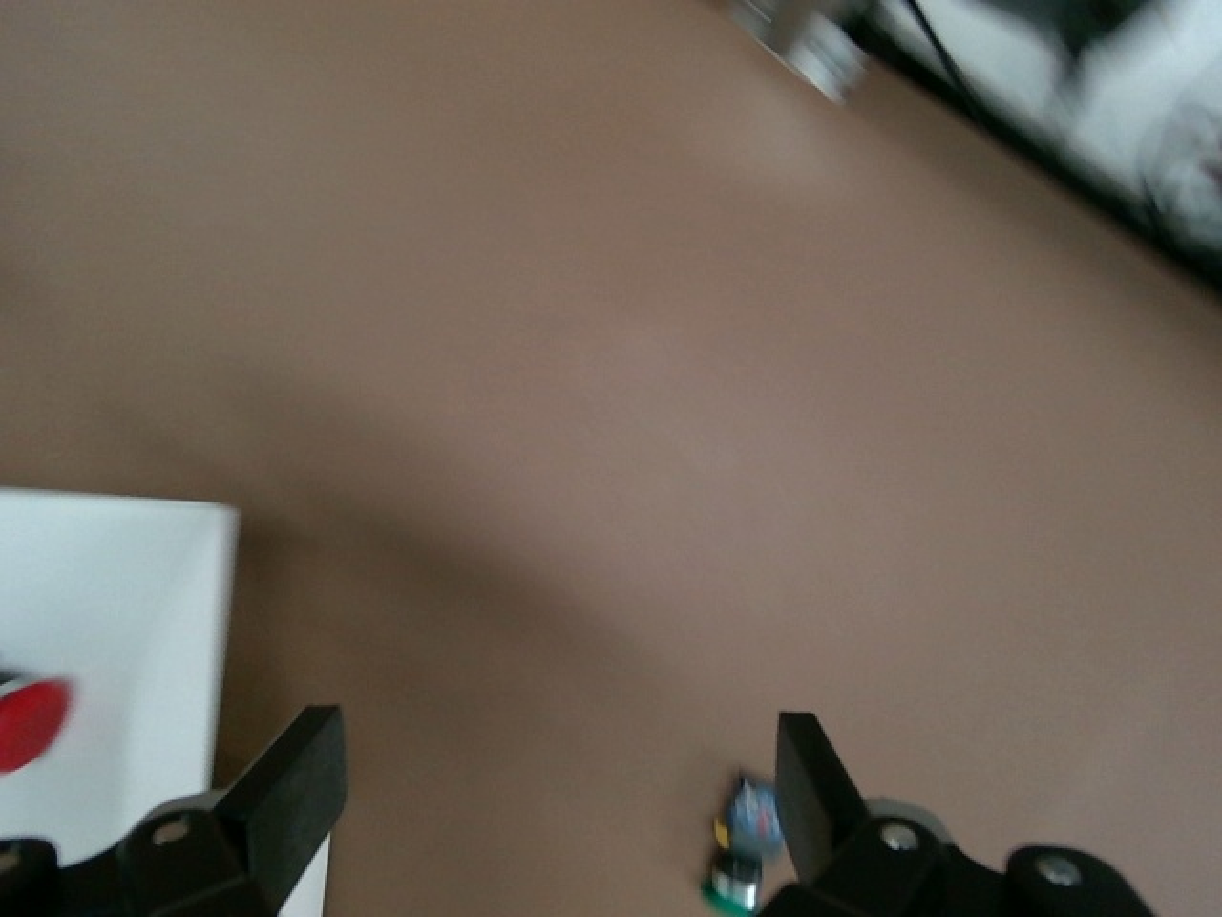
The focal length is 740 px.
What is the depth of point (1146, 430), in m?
0.480
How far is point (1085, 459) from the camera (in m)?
0.479
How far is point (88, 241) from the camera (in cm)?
46.4
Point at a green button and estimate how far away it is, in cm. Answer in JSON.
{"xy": [745, 853], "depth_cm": 44.2}
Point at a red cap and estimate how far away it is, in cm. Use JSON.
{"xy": [29, 723], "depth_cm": 35.3}
